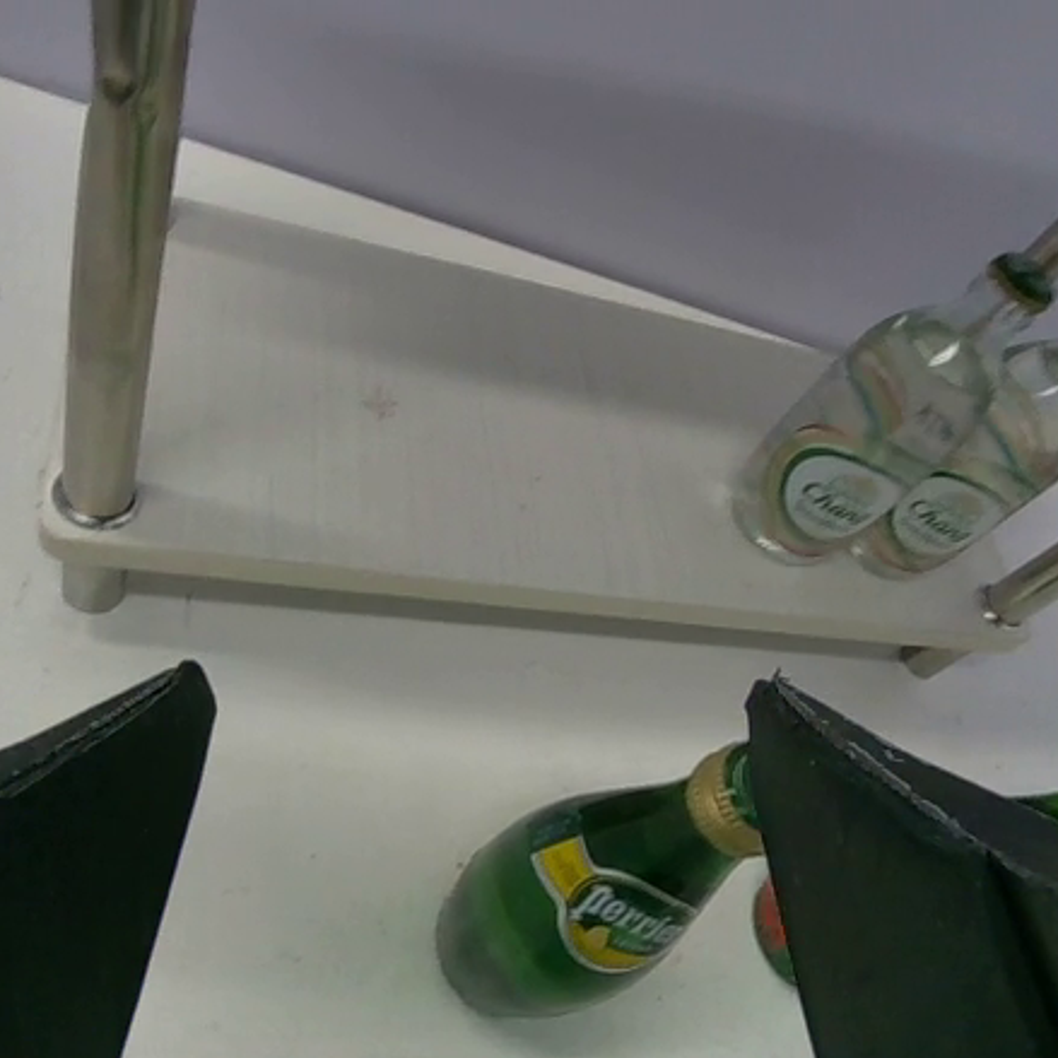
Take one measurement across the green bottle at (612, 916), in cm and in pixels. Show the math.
Real size ≈ 6.1 cm
Endpoints: (573, 797), (634, 983)
Size in pixels = √((634 - 573)² + (983 - 797)²) = 196 px
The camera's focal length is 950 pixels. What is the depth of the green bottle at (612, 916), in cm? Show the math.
Distance from the camera = focal length × real size / size in pixels = 950 × 6.1 / 196 = 29.6 cm
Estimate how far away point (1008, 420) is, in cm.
41.2
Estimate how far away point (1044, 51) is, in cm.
53.0
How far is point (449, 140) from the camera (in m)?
0.57
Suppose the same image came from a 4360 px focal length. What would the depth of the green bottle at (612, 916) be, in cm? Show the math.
Distance from the camera = focal length × real size / size in pixels = 4360 × 6.1 / 196 = 135.7 cm
